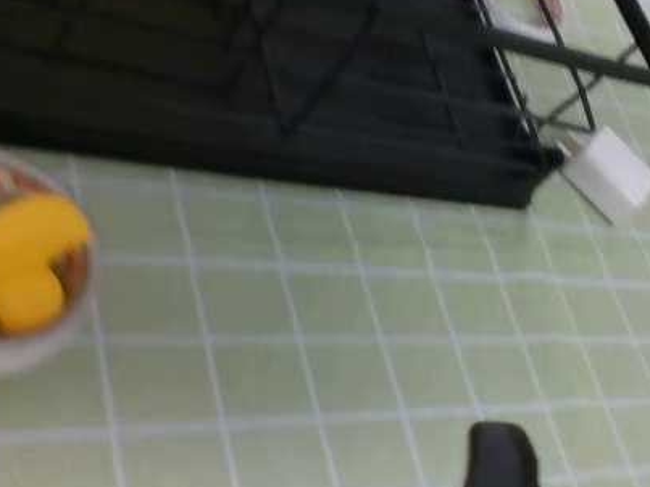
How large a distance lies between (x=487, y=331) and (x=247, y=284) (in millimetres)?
151

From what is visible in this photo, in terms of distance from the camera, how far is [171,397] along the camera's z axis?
17.39 inches

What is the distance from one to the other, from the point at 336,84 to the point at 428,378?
0.191 m

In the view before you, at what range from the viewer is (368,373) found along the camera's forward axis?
0.503 metres

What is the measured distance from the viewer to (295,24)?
612mm

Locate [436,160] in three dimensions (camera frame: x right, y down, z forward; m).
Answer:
(0.068, -0.051, 0.591)

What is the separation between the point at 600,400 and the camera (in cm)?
57.0

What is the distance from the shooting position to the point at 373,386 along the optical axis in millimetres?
500

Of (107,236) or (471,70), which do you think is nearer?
(107,236)

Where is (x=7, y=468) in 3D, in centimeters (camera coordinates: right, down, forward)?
(-12.3, 8.8, 39.0)

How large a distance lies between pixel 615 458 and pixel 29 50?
38.0 centimetres

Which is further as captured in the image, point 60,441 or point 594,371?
point 594,371

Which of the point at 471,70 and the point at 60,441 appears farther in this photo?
the point at 471,70

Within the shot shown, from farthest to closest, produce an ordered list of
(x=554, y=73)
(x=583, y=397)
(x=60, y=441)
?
(x=554, y=73) → (x=583, y=397) → (x=60, y=441)

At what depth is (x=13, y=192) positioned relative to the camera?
455 millimetres

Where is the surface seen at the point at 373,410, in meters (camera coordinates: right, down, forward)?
(0.024, 0.084, 0.490)

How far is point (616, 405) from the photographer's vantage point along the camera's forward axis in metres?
0.574

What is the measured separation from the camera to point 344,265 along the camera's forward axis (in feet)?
1.768

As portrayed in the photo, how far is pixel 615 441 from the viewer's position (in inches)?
21.84

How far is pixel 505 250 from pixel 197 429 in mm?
257

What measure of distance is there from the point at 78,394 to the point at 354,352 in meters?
0.146

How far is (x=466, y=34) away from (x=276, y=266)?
15.4 cm

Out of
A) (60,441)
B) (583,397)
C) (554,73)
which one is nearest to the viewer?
(60,441)
